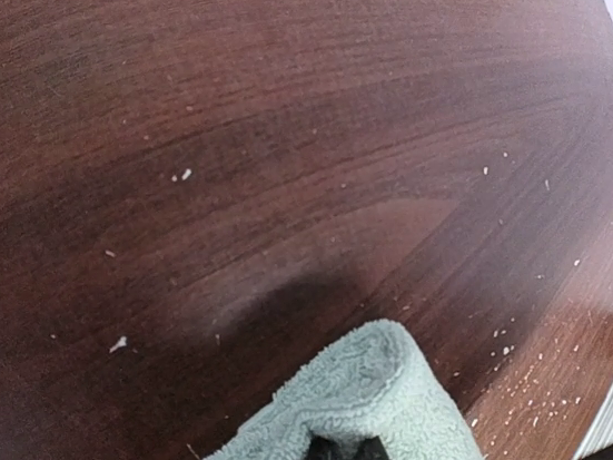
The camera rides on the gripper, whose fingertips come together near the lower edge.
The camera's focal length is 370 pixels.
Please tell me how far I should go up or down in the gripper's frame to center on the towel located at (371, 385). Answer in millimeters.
20 mm up.
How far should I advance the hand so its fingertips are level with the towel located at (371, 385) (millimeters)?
6 mm forward.
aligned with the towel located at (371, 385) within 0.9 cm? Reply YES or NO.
NO
